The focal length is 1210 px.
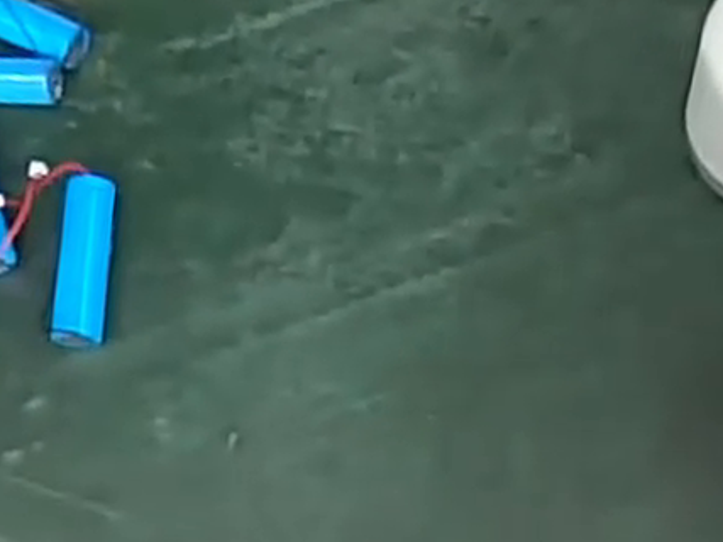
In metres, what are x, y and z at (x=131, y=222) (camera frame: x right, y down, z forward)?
(-0.070, -0.014, 0.375)

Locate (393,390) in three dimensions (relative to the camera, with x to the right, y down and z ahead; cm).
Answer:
(1.0, 3.5, 34.7)

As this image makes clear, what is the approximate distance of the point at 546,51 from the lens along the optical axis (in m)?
0.385

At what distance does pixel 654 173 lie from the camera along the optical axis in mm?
365

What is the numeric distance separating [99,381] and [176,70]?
0.104 meters

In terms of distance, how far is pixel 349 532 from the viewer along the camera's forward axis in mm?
334

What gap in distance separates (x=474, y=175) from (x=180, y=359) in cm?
10.5

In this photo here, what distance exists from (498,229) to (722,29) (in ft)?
0.285

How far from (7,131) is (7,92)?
0.039 feet

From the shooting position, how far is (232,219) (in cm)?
37.3

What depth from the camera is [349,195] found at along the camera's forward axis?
372mm

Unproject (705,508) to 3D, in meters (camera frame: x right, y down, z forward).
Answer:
(0.095, 0.066, 0.325)

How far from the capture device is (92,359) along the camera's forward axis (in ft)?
1.178

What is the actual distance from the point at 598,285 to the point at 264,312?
9.9cm

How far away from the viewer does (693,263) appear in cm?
34.7

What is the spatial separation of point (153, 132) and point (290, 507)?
0.418 ft

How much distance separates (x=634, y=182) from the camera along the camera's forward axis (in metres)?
0.365

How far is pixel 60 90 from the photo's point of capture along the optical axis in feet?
1.282
